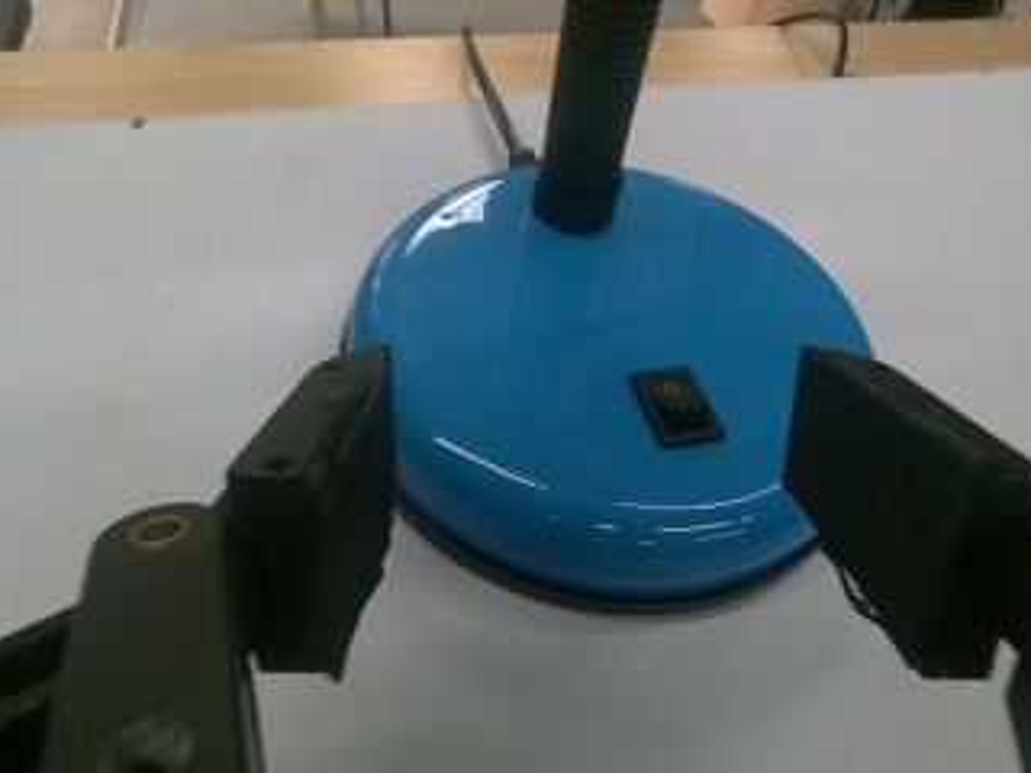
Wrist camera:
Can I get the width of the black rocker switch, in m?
0.014 m

